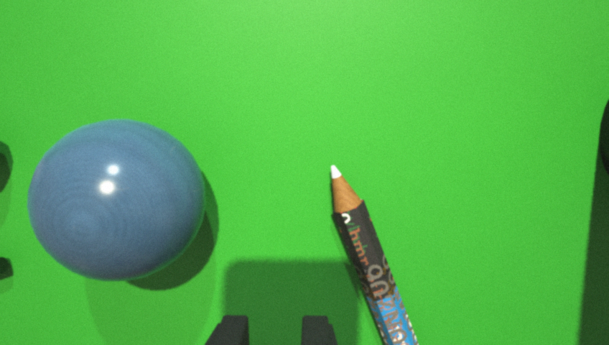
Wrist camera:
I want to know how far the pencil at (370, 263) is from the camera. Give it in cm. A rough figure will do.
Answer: 13 centimeters
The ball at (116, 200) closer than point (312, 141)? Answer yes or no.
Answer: Yes
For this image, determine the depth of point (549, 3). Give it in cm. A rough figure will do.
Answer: 12 centimeters
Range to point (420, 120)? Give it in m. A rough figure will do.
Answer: 0.12 meters
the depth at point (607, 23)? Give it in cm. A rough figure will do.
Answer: 12 centimeters
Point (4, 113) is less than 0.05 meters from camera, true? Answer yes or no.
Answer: No
